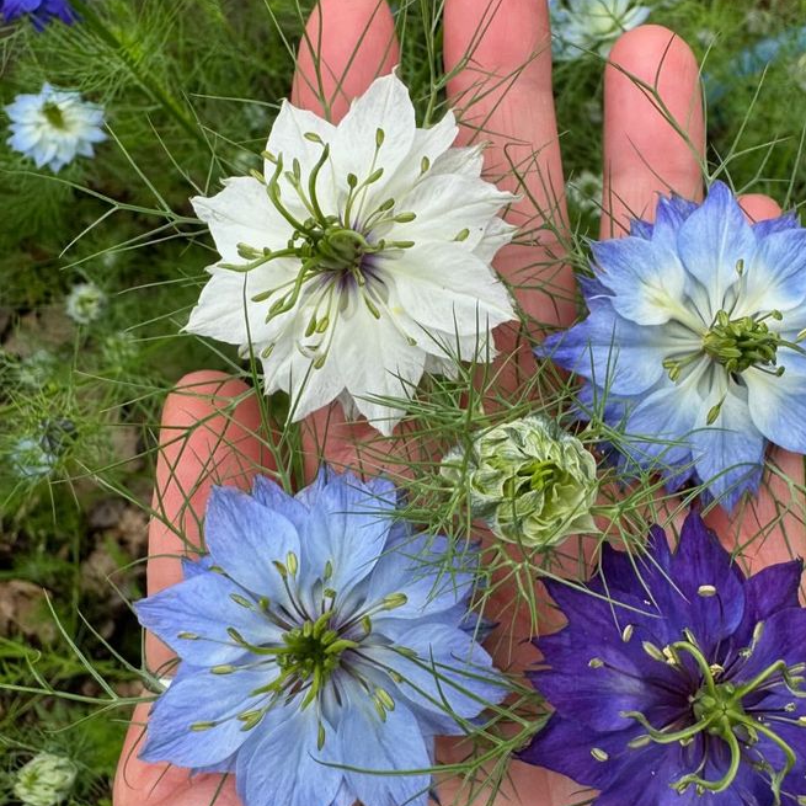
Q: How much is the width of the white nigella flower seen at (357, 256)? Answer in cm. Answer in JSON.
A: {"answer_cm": 5}
